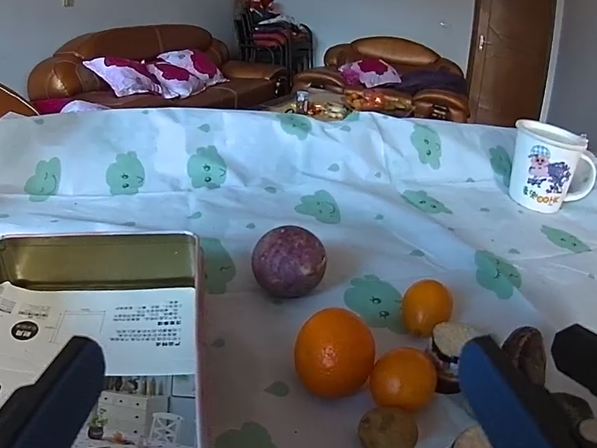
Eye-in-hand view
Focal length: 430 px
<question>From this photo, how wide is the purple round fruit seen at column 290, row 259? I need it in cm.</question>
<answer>Roughly 4.9 cm.</answer>
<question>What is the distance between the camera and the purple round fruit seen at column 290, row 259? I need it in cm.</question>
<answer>Roughly 27.6 cm.</answer>
